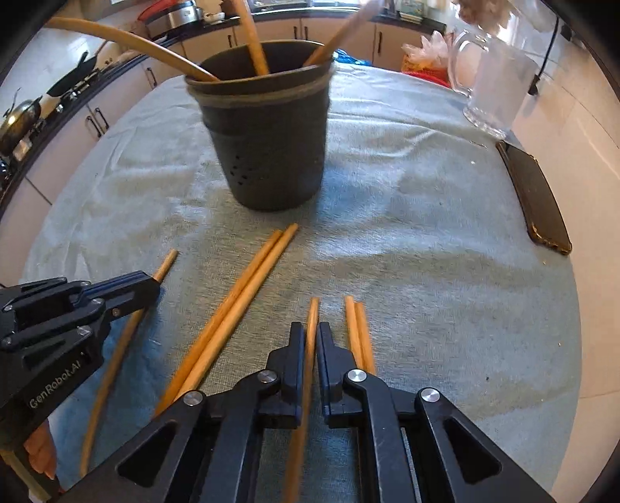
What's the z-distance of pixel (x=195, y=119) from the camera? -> Pixel (x=195, y=119) sits about 23.1 cm away.
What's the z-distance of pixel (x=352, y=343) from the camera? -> Pixel (x=352, y=343) sits about 12.2 cm away.
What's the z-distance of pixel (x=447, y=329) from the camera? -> Pixel (x=447, y=329) sits about 12.4 cm away.
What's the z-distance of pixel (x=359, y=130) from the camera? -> Pixel (x=359, y=130) sits about 20.2 cm away.
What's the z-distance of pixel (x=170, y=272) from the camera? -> Pixel (x=170, y=272) sits about 14.6 cm away.
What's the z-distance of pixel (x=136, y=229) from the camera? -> Pixel (x=136, y=229) sits about 16.3 cm away.
